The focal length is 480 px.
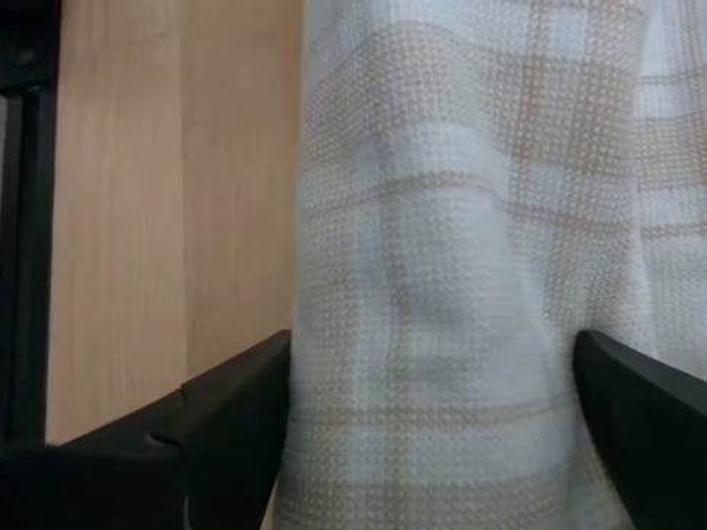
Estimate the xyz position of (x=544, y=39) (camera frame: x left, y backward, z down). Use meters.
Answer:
(-0.041, -0.100, -0.049)

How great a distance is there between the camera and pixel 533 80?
10.0 centimetres

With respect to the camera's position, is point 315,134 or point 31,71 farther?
point 31,71

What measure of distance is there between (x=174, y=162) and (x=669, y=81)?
0.434ft

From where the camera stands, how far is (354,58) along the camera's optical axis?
3.76 inches

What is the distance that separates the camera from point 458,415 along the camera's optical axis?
84 millimetres

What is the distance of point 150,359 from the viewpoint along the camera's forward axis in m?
0.13

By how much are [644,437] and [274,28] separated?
13.3 cm

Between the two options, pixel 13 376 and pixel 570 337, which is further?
pixel 13 376

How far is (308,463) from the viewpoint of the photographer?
89mm

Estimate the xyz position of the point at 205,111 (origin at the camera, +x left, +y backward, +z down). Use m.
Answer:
(0.040, -0.137, -0.042)

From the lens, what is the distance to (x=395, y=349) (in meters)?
0.09

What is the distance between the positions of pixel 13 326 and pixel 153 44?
0.09m

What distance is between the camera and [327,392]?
0.295 ft

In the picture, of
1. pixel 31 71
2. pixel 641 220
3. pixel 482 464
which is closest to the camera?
pixel 482 464

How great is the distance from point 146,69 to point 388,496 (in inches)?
5.19

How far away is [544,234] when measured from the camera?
10.1cm
